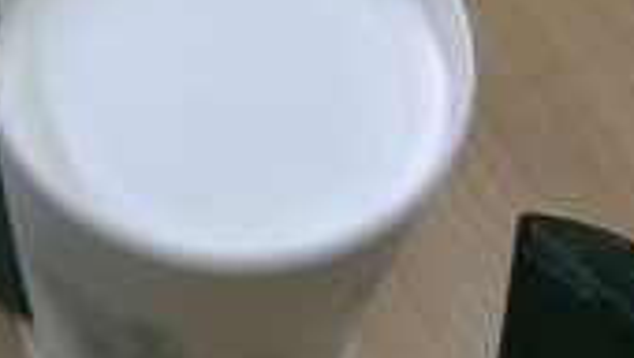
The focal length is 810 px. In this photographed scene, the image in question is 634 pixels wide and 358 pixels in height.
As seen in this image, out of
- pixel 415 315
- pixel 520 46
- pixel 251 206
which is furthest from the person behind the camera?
pixel 520 46

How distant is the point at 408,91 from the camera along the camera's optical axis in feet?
0.315

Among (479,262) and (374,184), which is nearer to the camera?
(374,184)

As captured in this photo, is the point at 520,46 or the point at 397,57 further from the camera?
the point at 520,46

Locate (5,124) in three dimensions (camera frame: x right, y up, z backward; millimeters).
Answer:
(-34, 6, -84)

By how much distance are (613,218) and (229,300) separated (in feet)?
0.703

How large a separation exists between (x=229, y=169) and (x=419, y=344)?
17.6 centimetres

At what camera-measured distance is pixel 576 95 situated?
318 millimetres

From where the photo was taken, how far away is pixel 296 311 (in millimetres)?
94

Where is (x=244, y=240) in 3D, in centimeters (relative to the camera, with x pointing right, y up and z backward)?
(-0.8, -0.6, -8.4)

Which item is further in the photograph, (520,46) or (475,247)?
(520,46)

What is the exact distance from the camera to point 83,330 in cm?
10.2

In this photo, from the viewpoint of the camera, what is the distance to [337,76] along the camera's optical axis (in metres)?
0.095

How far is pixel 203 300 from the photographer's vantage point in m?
0.088

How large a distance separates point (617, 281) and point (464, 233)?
195mm

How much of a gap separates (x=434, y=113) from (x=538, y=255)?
0.063 feet

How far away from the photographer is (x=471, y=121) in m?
0.315

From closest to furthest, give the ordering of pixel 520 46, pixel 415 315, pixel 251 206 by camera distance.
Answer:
pixel 251 206
pixel 415 315
pixel 520 46

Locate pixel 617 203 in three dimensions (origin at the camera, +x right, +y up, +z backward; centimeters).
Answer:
(9.4, -0.8, -28.1)

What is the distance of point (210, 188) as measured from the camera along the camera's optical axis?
86 mm

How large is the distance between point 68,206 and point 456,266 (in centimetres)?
20.2

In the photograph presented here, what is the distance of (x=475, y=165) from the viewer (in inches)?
11.81

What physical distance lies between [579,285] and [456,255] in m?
0.188
